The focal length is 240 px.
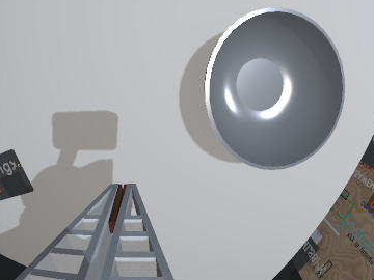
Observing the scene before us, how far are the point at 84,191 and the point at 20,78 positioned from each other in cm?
13.4

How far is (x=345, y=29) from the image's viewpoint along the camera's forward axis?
205 mm

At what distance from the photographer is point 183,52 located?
7.74 inches

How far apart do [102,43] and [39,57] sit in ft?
0.202

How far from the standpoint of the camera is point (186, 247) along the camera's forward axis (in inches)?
10.56

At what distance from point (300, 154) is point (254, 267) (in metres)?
0.201

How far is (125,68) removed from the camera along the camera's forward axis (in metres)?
0.195

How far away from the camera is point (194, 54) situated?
19.8cm

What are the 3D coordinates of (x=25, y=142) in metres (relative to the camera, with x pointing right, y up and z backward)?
(-0.164, -0.001, -0.202)

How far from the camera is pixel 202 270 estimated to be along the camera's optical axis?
11.28 inches

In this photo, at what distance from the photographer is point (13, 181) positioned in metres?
0.213

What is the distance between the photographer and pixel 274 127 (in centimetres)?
21.8

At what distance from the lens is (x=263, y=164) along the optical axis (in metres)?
0.186

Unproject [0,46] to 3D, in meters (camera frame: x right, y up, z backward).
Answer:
(-0.177, 0.096, -0.167)

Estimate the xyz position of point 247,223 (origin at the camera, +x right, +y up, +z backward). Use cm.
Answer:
(7.5, -9.9, -26.7)

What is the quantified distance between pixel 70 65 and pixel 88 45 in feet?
0.079
